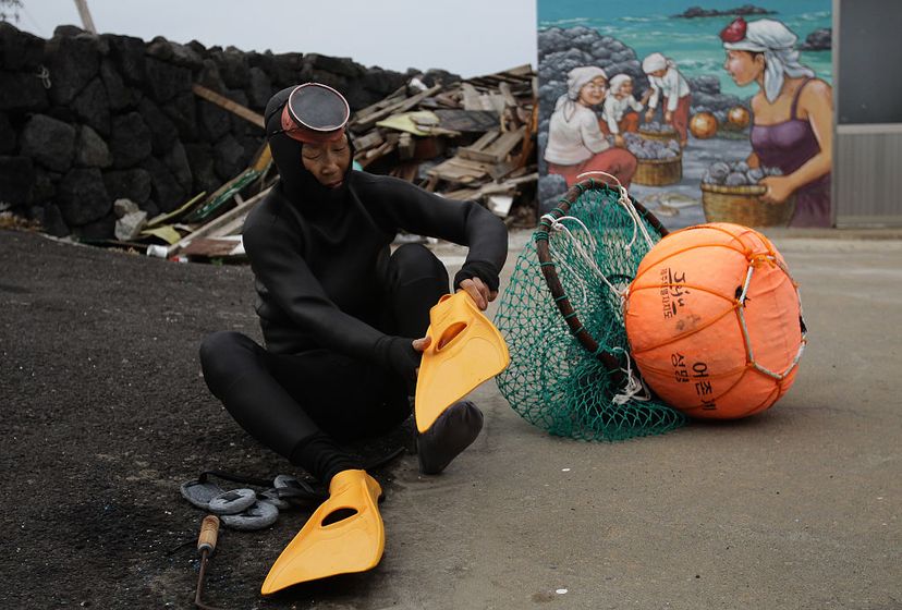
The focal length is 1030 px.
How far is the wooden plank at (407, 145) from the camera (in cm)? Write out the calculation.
Endpoints: (406, 133), (406, 160)
Actual size ≈ 37.3 cm
Size in the image = 160 - 133 = 27 px
Depth = focal length × actual size / size in the image = 1030 × 37.3 / 27 = 1422.9 cm
